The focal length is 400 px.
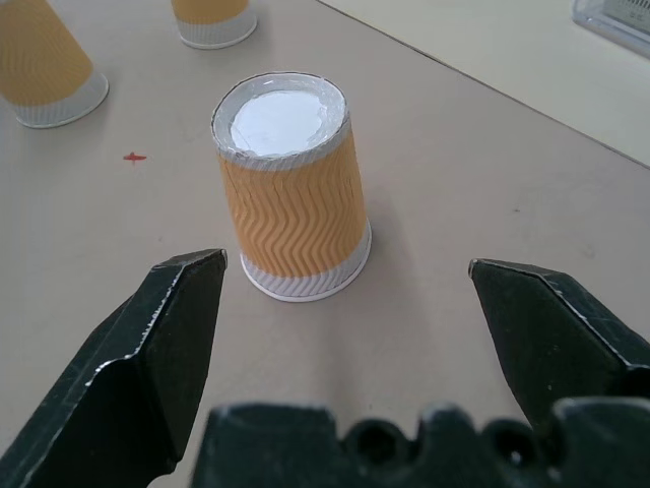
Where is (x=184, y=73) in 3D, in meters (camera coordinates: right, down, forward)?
(-0.110, -0.136, 0.323)

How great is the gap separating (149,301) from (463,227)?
7.12 inches

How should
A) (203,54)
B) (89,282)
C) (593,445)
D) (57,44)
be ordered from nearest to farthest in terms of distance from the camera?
(593,445) < (89,282) < (57,44) < (203,54)

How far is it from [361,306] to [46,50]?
0.270m

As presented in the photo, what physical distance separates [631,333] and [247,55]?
1.103 feet

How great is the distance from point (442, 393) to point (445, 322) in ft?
0.107

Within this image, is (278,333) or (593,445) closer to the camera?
(593,445)

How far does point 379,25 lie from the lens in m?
0.342

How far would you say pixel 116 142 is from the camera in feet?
0.910

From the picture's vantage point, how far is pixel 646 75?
0.275 meters

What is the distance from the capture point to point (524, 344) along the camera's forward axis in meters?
0.080

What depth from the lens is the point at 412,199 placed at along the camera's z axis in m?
0.226

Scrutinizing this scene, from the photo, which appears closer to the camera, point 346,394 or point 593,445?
point 593,445

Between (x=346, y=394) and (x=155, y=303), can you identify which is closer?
(x=155, y=303)

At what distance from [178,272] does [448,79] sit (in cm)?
27.7

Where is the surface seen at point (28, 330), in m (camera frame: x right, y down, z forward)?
(-0.146, 0.045, 0.198)

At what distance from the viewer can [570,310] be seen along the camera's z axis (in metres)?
0.068

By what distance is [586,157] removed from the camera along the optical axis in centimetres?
23.6

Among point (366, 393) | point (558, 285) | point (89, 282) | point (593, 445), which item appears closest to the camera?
point (593, 445)

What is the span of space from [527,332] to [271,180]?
0.101 meters

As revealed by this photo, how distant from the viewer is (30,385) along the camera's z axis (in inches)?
7.15

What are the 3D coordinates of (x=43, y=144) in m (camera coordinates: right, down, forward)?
(-0.198, -0.069, 0.283)

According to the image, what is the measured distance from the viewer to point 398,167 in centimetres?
24.2
